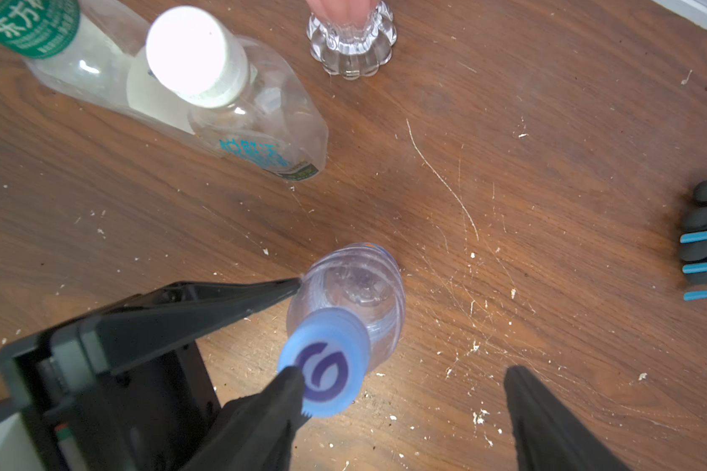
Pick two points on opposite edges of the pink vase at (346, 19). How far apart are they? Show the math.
Actual span ≈ 8.9 cm
Edges: (308, 24), (392, 15)
Span in the image = √((392 − 308)² + (24 − 15)²) = 84 px
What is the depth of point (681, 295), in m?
0.330
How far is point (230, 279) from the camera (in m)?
0.291
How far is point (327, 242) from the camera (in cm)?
30.2
